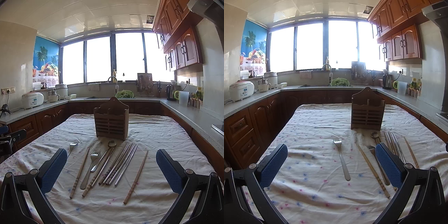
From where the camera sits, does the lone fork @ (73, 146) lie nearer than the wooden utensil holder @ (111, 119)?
Yes
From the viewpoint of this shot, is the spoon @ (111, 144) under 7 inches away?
No
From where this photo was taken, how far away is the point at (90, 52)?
84.7 inches
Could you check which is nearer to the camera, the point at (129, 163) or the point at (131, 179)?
The point at (131, 179)
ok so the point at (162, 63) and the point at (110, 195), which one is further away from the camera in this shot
The point at (162, 63)
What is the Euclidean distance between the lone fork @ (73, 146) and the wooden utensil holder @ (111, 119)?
7.8 inches
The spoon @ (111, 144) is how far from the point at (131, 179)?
7.6 inches
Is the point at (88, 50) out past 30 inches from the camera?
Yes
